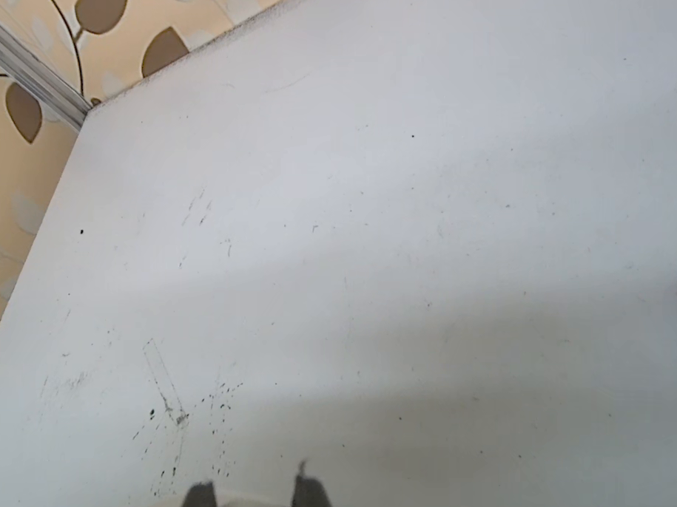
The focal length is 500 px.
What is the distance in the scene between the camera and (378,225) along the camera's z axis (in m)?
0.34

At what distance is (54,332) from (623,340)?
1.560ft

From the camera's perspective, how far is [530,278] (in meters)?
0.28

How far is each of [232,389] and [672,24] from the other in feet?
1.09

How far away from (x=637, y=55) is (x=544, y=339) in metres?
0.17

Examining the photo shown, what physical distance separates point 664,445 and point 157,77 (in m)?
0.63

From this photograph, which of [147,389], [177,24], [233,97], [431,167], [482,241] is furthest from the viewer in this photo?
[177,24]

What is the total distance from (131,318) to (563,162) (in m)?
0.35

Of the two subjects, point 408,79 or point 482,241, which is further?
point 408,79

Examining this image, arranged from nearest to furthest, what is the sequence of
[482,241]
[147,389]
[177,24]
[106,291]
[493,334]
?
[493,334], [482,241], [147,389], [106,291], [177,24]

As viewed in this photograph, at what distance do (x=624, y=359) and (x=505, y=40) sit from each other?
218 millimetres

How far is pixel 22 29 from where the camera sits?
25.18 inches

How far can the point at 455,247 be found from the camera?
30.9cm

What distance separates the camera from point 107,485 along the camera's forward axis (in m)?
0.35

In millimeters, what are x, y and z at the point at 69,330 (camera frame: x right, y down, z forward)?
(-268, 73, 462)

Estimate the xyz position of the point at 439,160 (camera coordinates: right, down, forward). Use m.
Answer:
(0.063, -0.059, 0.344)

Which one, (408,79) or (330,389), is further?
(408,79)

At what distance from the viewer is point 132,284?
447mm

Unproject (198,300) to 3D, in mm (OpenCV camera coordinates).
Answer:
(-115, 35, 393)

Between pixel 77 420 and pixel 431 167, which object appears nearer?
pixel 431 167

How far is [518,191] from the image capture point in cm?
30.7

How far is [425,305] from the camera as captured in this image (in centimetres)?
30.0

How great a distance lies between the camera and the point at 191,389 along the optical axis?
354mm
